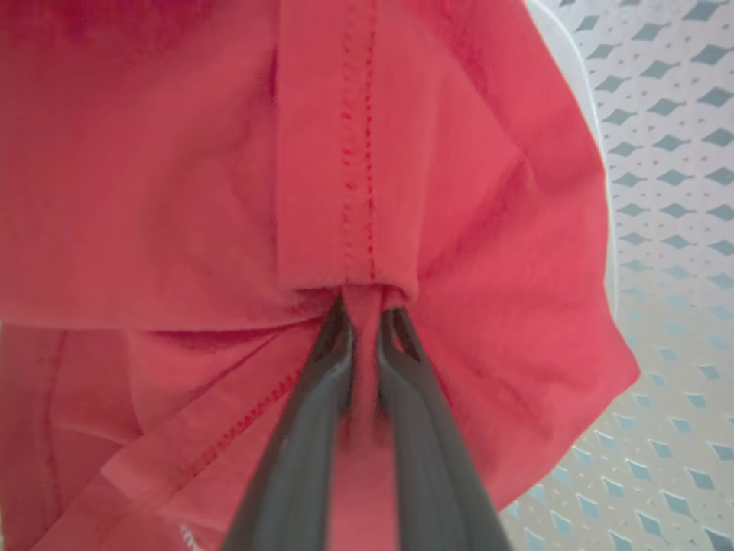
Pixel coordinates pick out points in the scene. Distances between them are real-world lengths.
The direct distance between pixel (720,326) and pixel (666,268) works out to 0.026 m.
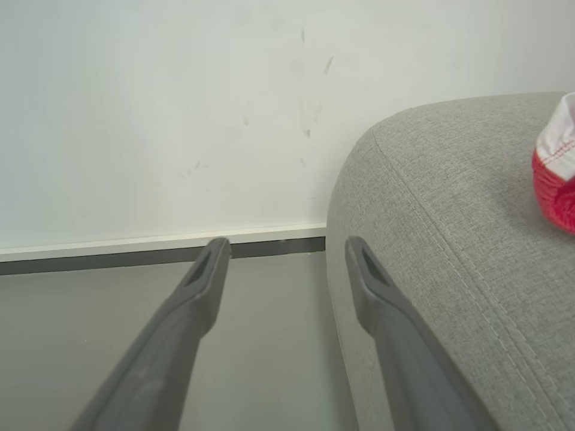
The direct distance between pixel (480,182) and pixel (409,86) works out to 0.292 m.
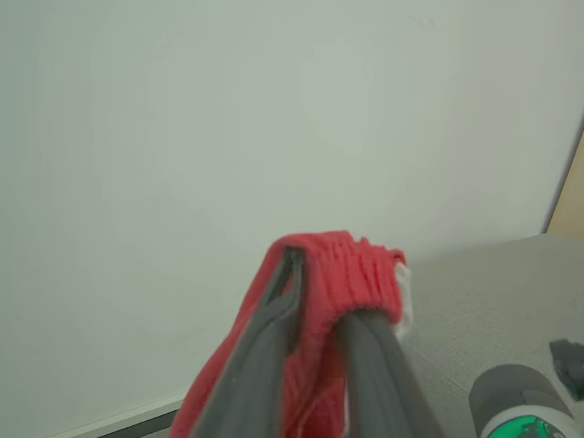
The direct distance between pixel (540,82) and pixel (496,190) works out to 0.332 m.
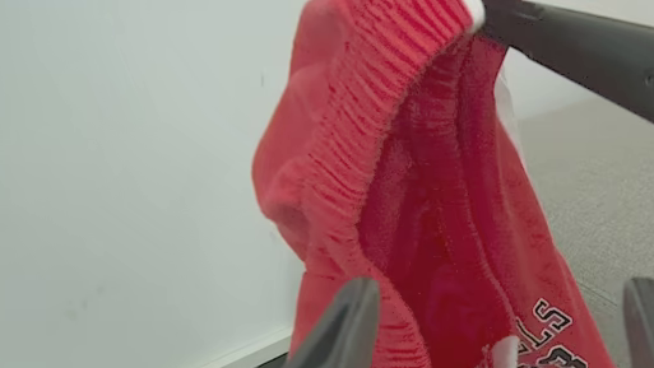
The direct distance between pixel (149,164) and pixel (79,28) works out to 0.126 m.
